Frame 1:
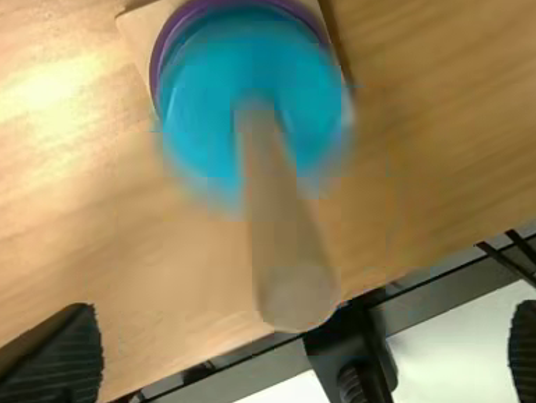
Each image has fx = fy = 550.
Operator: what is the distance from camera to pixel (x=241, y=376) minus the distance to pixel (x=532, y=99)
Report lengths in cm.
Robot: ~8.3 cm
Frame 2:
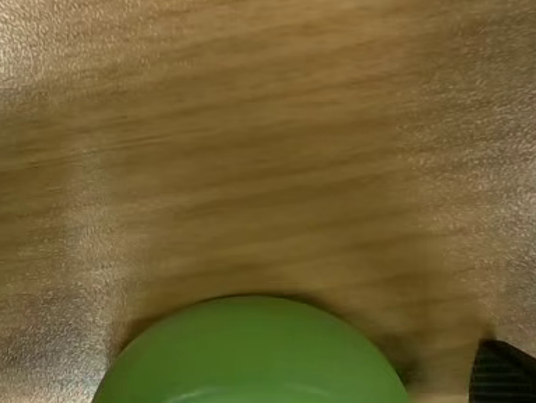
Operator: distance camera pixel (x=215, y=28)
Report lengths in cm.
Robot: ~7.0 cm
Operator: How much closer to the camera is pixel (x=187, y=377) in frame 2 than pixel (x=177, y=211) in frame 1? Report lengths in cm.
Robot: 21.4 cm
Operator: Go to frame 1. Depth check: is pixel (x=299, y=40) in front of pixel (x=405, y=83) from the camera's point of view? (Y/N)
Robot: Y
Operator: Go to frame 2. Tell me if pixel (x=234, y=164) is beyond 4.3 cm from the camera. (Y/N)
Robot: Y
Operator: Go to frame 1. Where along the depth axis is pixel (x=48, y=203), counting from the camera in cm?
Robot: ~28.0 cm
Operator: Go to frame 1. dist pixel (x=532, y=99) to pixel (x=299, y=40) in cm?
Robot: ~16.3 cm
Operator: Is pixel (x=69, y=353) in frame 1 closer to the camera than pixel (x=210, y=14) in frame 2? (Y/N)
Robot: N
